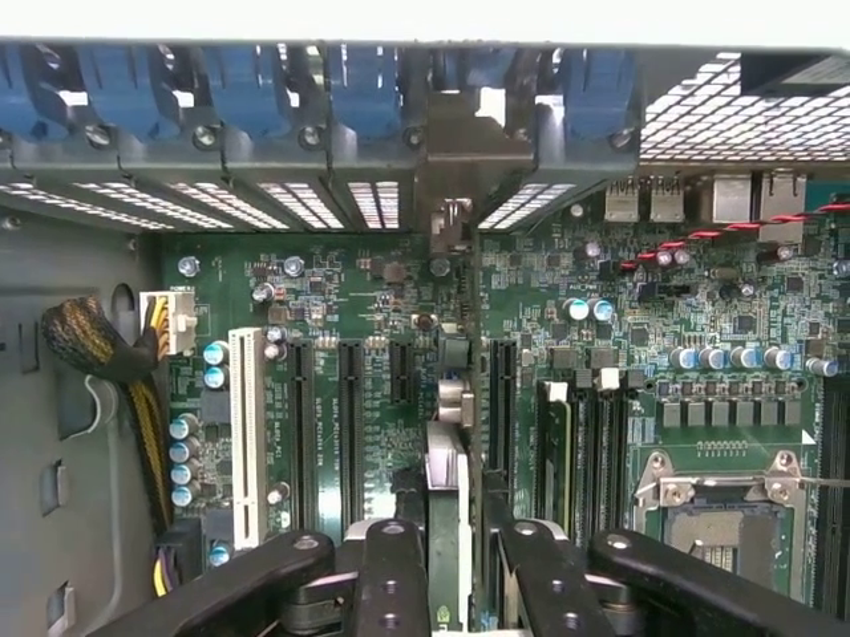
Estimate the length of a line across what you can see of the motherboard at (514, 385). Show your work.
Real span ≈ 27.4 cm
Endpoints: (171, 365), (824, 404)
Span in the image = √((824 − 171)² + (404 − 365)²) = 654 px
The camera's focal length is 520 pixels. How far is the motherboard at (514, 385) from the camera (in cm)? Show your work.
Depth = focal length × real span / span in the image = 520 × 27.4 / 654 = 21.8 cm
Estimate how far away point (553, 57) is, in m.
0.09
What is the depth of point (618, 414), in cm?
21.3
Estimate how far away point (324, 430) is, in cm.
21.2
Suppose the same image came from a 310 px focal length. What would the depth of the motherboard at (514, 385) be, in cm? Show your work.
Depth = focal length × real span / span in the image = 310 × 27.4 / 654 = 13.0 cm
